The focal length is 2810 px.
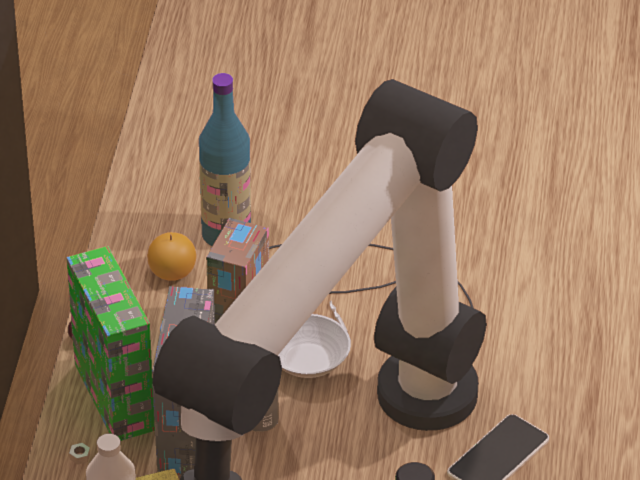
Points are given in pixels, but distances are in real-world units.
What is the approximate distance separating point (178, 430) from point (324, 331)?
340 millimetres

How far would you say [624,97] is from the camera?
4514 millimetres

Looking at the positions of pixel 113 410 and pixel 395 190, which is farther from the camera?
pixel 113 410

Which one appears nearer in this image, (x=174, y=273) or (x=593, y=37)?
(x=174, y=273)

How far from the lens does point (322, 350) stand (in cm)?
408.4

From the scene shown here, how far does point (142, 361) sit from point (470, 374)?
480 mm

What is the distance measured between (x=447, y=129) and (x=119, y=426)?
0.706 meters

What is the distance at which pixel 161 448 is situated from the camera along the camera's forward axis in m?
3.876

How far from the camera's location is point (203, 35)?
15.177ft

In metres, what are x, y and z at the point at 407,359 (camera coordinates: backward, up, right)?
(-3.916, -0.166, 0.122)

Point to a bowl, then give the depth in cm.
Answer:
(316, 348), 408.7 cm

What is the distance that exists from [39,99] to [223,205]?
1827 mm

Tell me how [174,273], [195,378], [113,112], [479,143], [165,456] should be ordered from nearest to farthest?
[195,378] < [165,456] < [174,273] < [479,143] < [113,112]

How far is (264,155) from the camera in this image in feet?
14.456

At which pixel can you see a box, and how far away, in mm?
(111, 343), 3821 mm

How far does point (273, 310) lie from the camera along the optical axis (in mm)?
3470

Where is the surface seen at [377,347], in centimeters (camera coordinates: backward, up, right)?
(-394.0, -15.1, 8.1)

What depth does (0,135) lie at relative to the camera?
16.459ft

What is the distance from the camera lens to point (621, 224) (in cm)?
429.3
